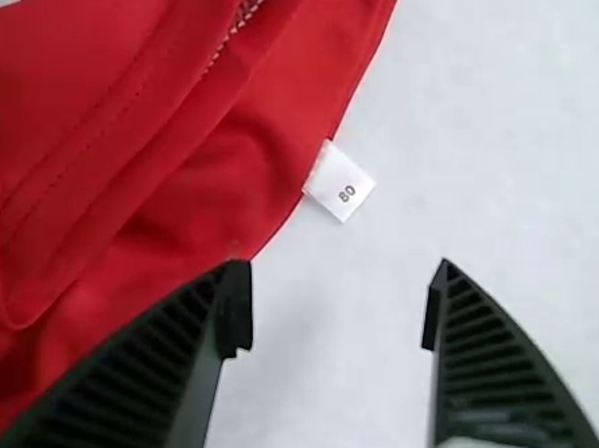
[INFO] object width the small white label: 1.6 centimetres.
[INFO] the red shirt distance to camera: 15.0 centimetres.
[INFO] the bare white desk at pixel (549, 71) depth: 15.3 centimetres.
